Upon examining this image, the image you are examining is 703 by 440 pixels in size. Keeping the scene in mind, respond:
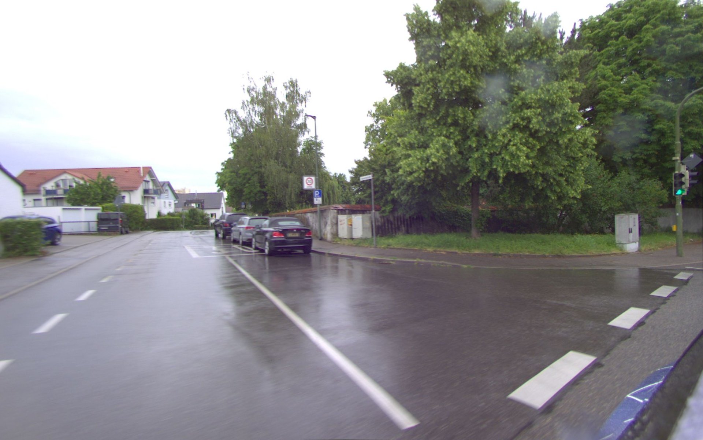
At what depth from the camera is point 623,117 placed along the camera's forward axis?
71.8ft

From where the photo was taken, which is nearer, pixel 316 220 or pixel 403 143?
pixel 403 143

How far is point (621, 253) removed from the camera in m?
13.2

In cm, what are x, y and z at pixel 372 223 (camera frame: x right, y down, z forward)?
(126, 37, 1787)

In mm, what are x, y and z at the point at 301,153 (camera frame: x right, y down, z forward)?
(-4944, -6529, 39769)

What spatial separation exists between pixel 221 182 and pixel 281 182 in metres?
7.81

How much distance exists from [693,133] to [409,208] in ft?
56.8

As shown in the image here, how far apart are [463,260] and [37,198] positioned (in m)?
67.6

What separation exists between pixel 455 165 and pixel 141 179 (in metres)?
59.4

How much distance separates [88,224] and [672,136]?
143 feet

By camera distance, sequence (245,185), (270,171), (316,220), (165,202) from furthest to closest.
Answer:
(165,202), (245,185), (270,171), (316,220)

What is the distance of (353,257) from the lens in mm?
12827

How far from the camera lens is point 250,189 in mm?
38870

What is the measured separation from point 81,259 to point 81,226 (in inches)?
950

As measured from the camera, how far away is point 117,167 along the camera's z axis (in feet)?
202

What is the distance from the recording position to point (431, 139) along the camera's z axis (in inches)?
509

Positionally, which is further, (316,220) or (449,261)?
(316,220)

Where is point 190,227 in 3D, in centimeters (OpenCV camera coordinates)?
(-3079, 211, 7152)

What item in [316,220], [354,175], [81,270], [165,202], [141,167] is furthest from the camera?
[165,202]

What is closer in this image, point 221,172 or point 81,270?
point 81,270

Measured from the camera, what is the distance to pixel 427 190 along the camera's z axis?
613 inches

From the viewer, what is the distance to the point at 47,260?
1184 cm

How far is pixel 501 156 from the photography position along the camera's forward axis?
13.7m
